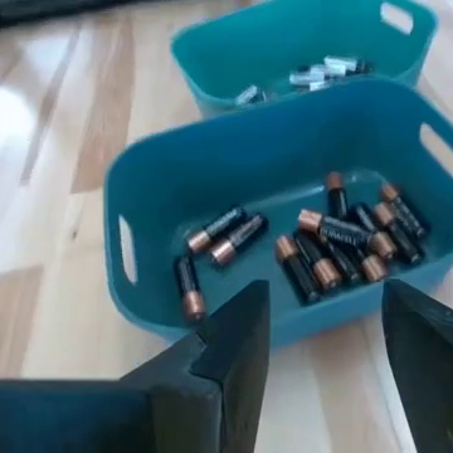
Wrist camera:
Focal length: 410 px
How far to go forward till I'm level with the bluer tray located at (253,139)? 19.5 cm
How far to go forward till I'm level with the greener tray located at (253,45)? 35.3 cm
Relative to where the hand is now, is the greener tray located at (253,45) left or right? left
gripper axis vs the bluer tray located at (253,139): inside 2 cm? no
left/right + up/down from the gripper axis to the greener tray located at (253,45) left: 4.3 cm, up: 8.7 cm
